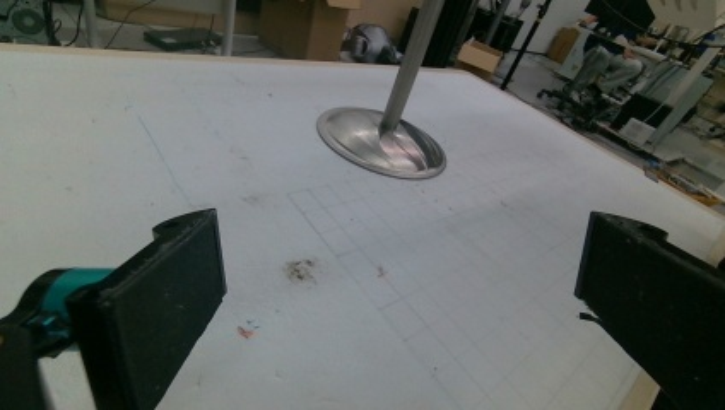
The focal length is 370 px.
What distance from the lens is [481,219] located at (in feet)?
1.138

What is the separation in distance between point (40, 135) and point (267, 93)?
222 millimetres

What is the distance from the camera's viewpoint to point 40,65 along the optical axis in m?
0.336

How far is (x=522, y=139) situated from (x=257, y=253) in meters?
0.474

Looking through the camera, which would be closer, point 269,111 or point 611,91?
point 269,111

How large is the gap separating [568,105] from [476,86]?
123.02 inches

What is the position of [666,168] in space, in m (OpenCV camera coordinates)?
(2.229, -0.271, 2.705)

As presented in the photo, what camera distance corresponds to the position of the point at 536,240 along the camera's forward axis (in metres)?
0.348

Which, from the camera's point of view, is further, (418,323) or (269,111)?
(269,111)

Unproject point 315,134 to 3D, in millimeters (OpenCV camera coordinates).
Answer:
(-49, -74, 385)

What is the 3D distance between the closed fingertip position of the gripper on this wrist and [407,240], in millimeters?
181

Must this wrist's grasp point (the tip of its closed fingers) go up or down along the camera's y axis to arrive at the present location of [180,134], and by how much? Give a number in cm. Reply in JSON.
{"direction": "up", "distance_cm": 6.8}

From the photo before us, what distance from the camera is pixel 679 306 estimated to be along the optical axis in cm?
6.4

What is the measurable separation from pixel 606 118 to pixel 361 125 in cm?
353.2

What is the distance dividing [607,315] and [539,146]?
548mm

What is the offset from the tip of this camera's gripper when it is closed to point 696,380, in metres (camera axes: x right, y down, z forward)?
(0.045, 0.021, -0.053)

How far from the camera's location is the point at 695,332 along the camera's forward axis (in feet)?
0.201

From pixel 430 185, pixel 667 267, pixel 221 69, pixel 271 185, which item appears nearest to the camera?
pixel 667 267

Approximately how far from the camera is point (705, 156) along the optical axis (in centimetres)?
316.2

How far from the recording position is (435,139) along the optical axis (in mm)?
467

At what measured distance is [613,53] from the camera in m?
3.058

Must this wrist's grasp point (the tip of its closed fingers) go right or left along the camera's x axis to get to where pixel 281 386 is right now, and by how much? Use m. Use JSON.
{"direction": "left", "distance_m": 0.048}

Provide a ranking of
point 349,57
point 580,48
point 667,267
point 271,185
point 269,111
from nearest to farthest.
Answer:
point 667,267, point 271,185, point 269,111, point 349,57, point 580,48

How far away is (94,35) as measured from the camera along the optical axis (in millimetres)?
1554

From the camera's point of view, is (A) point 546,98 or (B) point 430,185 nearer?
(B) point 430,185

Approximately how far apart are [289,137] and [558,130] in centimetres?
53.0

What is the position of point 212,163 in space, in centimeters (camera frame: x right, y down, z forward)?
(-12.0, -3.4, 29.6)
